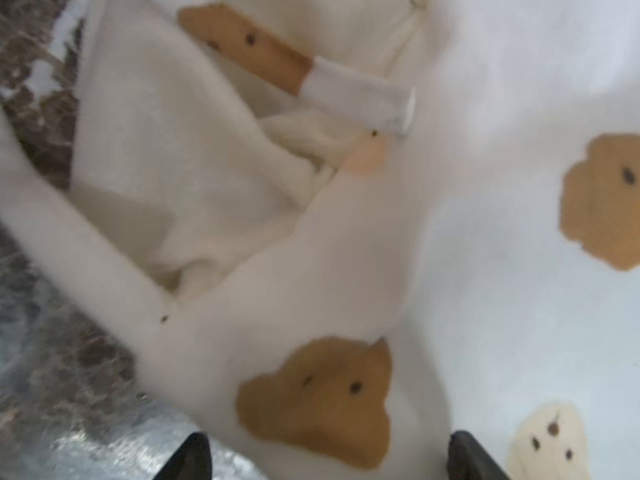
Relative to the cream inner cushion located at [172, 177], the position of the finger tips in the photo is lower.
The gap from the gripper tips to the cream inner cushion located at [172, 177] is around 8.0 centimeters.
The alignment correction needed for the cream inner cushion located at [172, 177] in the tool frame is 4.1 centimeters to the left and 6.0 centimeters up.
